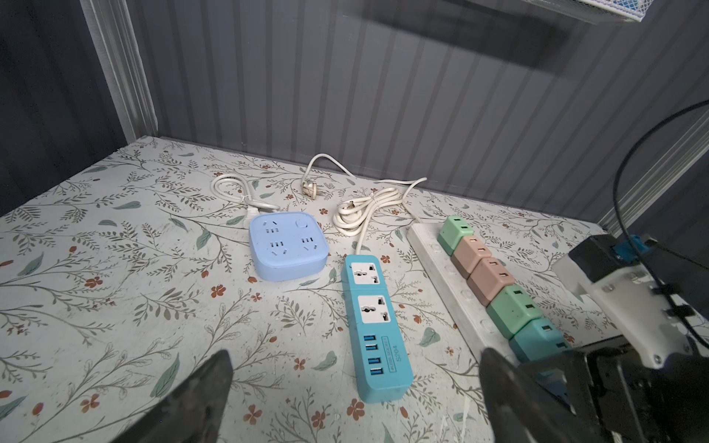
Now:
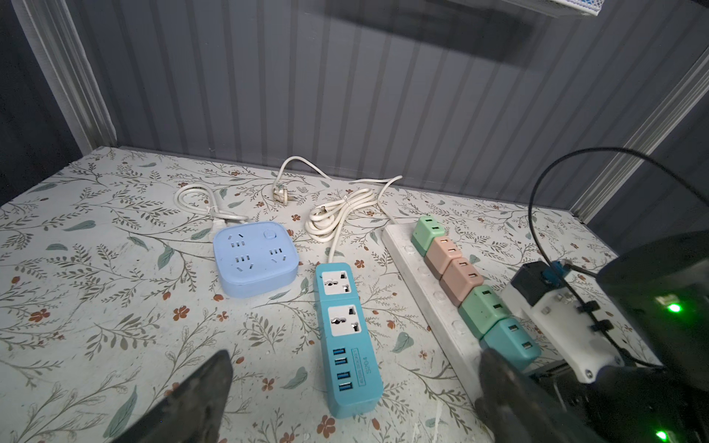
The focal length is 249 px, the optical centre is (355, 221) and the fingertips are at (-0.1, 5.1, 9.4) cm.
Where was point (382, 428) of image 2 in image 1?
[410, 417]
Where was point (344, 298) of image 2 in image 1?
[373, 289]
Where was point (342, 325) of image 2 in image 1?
[372, 313]
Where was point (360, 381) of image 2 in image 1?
[391, 367]
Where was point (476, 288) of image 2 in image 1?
[507, 287]
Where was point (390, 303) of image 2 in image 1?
[416, 299]
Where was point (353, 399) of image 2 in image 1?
[384, 384]
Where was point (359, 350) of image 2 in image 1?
[389, 338]
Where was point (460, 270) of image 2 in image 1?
[490, 269]
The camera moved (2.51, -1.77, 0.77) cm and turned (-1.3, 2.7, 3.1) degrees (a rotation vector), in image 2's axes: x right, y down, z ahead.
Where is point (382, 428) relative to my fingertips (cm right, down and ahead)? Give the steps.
In image 1: (410, 417)
Lens distortion: small
With the camera's turn undone = (410, 417) rotated by (1.3, -2.7, -3.1) degrees = (407, 403)
Shift in x = 407 - 382 = 25 px
Pixels from centre = 407 - 355 = 52 px
Depth = (focal length * move right - pixels from centre * move ahead) / shift = (249 * 2.51 - 52 * 0.77) / 25 = (624.99 - 40.04) / 25 = 584.95 / 25 = 23.4 cm
Right of the camera: about 2.6 cm
Down from the camera: about 18.2 cm
Offset = (right, down, depth) - fingertips = (2.6, 18.2, 23.4) - (-0.1, 5.1, 9.4) = (2.7, 13.1, 14.0) cm
If I closed now, would that point be between the fingertips? no
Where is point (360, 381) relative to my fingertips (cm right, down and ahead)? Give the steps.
In image 1: (391, 367)
Lens distortion: small
With the camera's turn undone = (391, 367) rotated by (1.3, -2.7, -3.1) degrees = (386, 357)
Shift in x = 386 - 360 = 26 px
Pixels from centre = 386 - 355 = 31 px
Depth = (focal length * move right - pixels from centre * move ahead) / shift = (249 * 2.51 - 31 * 0.77) / 26 = (624.99 - 23.87) / 26 = 601.12 / 26 = 23.1 cm
Right of the camera: about 0.5 cm
Down from the camera: about 13.9 cm
Offset = (right, down, depth) - fingertips = (0.5, 13.9, 23.1) - (-0.1, 5.1, 9.4) = (0.6, 8.8, 13.7) cm
If I closed now, would that point be between the fingertips? no
